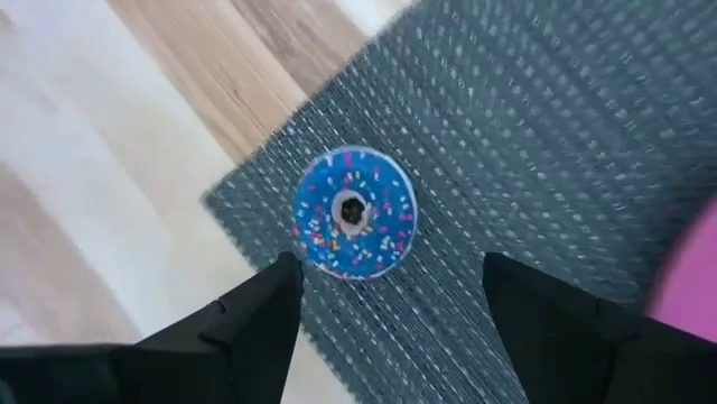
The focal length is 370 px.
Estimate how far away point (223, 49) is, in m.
0.16
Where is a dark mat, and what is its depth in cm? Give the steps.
Pixel: (538, 134)
Opposite edges: (394, 23), (616, 300)
Apparent size = sqrt((616 - 394)^2 + (300 - 23)^2) = 355 px
Physical size ≈ 13.8 cm
Distance = focal length * physical size / apparent size = 370 * 13.8 / 355 = 14.4 cm
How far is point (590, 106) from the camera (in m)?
0.14
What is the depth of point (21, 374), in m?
0.04
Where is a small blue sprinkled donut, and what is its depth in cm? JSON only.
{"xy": [355, 225], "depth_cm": 13.7}
